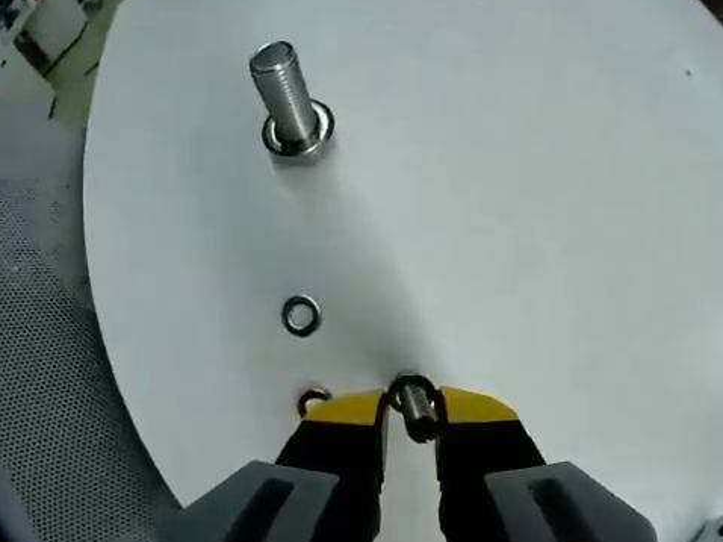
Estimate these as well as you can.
The point at [271, 309] is how far from the camera? A rough figure will do. Reply in plain English.
Answer:
The camera sees the point at [271, 309] at a depth of 0.15 meters.
What depth does the camera see the point at [174, 420] at? A rough figure will do. Reply in plain English.
Answer:
The z-distance from the camera to the point at [174, 420] is 0.14 meters.
Any idea how far the point at [174, 420] is from the point at [590, 50]? A rough figure will do. Reply in plain English.
Answer:
distance from the point at [174, 420] to the point at [590, 50] is roughly 0.39 meters
What depth would a depth sensor at the camera report for the point at [596, 174]? A rough figure will do. Reply in plain English.
Answer:
The photo places the point at [596, 174] at a depth of 0.15 meters.
How far into the scene is the point at [126, 247], counting from the camera? A rough figure will do. Reply in plain English.
Answer:
From the lens, the point at [126, 247] is about 0.16 meters away.
